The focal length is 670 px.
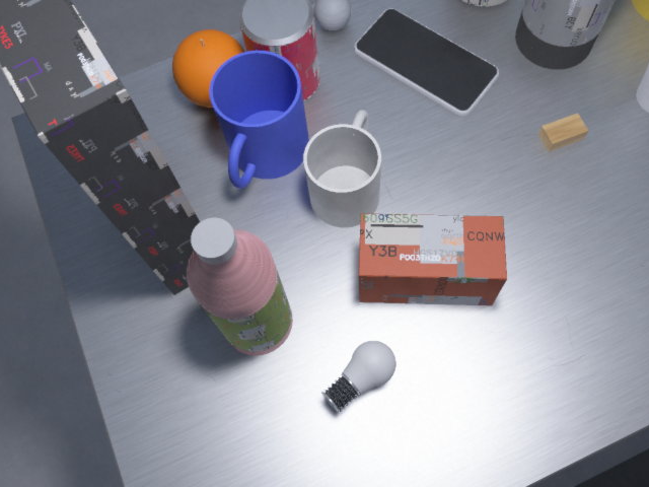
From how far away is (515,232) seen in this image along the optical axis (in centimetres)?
67.9

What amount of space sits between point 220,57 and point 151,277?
236mm

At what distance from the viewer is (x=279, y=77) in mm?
685

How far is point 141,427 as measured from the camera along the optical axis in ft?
2.058

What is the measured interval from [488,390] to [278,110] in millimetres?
370

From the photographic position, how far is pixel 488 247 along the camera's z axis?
0.591 meters

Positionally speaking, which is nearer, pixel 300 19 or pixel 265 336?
pixel 265 336

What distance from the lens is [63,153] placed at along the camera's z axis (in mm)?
421

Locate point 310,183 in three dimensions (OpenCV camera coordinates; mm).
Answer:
(-13, -57, 636)

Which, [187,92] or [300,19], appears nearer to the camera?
[300,19]

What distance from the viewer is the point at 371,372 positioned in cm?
59.5

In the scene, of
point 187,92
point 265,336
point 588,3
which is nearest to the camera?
point 265,336

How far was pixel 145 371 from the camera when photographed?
2.123 ft

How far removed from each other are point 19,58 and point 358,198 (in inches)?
12.45

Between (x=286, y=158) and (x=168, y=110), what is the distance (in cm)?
16.4

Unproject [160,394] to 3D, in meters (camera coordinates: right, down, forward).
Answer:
(-0.154, 0.142, 0.638)

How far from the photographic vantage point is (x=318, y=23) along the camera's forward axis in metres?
0.775
